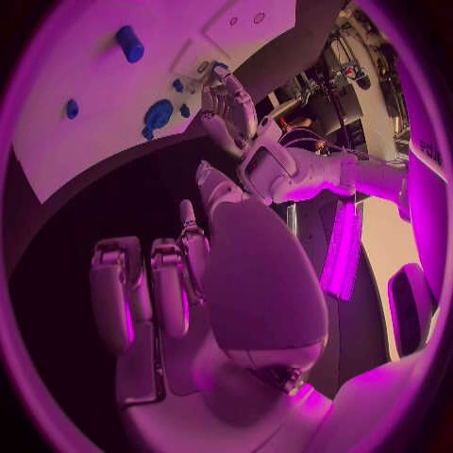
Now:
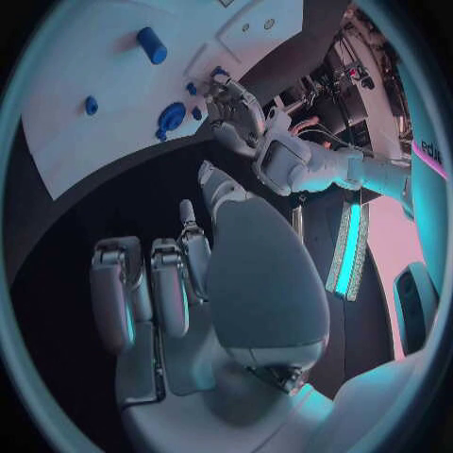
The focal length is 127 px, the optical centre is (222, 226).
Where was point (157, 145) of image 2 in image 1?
[143, 144]
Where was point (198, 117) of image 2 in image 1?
[187, 115]
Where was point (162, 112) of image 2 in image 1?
[148, 110]
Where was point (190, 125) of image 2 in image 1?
[178, 123]
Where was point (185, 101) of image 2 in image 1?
[172, 98]
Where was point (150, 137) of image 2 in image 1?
[136, 136]
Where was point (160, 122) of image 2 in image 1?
[146, 120]
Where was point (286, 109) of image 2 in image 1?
[280, 107]
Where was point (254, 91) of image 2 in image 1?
[247, 87]
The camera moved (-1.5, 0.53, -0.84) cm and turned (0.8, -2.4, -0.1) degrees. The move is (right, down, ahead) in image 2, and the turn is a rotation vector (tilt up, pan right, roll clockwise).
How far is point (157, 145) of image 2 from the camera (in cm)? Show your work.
Match in image 1: (143, 144)
Lens distortion: too large to triangulate
Depth by eye: about 28.4 cm
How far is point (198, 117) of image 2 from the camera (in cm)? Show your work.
Match in image 1: (187, 115)
Lens distortion: too large to triangulate
Depth by eye: about 25.6 cm
